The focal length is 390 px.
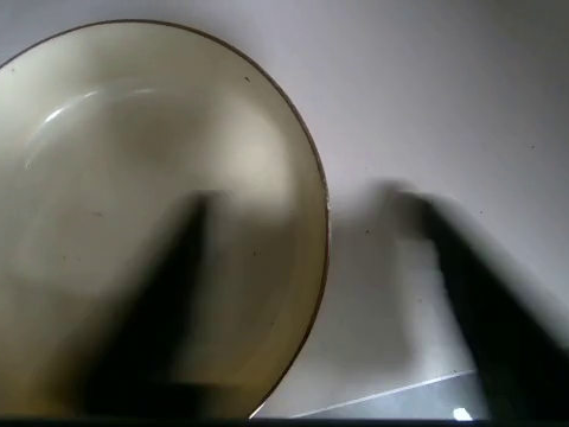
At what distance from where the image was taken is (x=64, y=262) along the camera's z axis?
0.15 meters

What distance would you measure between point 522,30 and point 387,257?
101mm

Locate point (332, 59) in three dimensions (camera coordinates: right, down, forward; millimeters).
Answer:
(19, -62, 155)

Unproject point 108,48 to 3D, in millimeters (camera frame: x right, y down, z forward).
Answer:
(-66, -62, 146)

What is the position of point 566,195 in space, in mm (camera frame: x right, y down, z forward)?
(98, -6, 133)

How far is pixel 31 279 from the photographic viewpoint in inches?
6.04

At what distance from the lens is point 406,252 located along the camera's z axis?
140mm

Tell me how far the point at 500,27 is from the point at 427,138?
52 mm

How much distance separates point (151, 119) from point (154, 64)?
0.02m

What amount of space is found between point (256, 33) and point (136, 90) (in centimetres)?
5.5

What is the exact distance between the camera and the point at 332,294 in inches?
5.56

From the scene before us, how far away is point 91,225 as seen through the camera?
15.6 centimetres

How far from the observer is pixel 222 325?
0.14 meters

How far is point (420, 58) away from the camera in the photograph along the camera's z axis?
150 mm

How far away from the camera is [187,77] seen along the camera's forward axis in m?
0.15

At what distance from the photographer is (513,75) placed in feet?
0.47

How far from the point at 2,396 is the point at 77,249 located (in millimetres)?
55

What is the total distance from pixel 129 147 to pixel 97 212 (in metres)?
0.03
